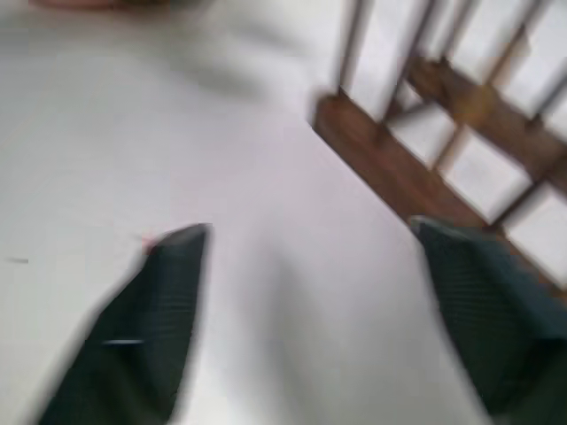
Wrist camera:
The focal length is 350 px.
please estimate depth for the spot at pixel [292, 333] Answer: About 0.147 m.
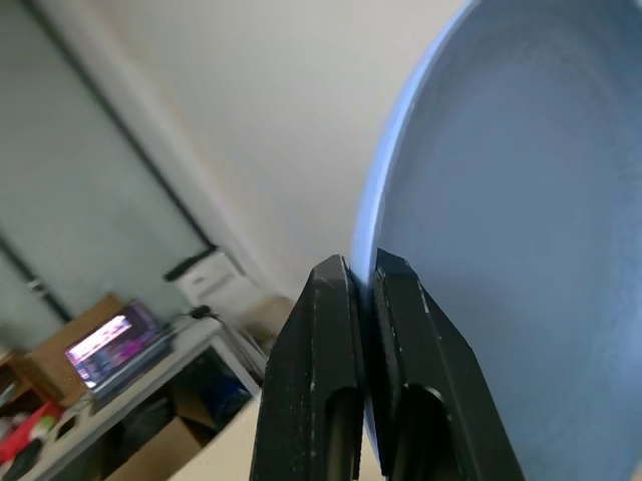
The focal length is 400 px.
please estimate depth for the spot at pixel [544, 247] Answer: About 0.141 m.
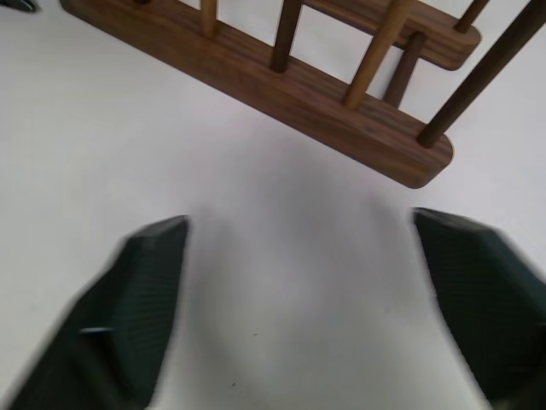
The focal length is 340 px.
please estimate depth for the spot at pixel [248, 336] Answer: About 0.113 m.
